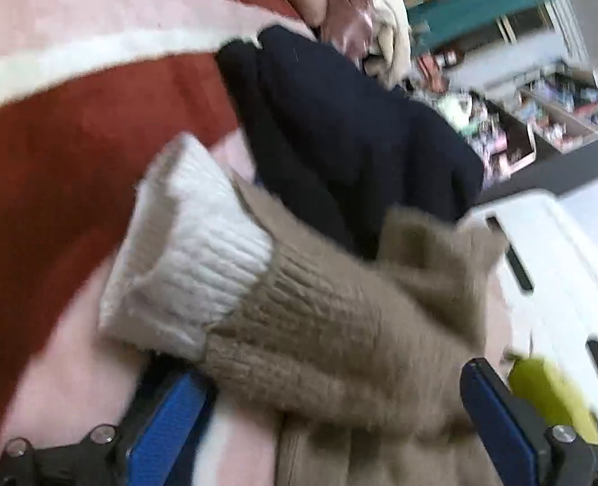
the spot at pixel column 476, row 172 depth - 33.2 centimetres
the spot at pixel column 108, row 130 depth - 13.1 centimetres
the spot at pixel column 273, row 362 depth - 11.4 centimetres
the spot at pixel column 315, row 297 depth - 11.1 centimetres
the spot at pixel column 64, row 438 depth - 7.0 centimetres
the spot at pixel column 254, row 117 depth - 25.6 centimetres
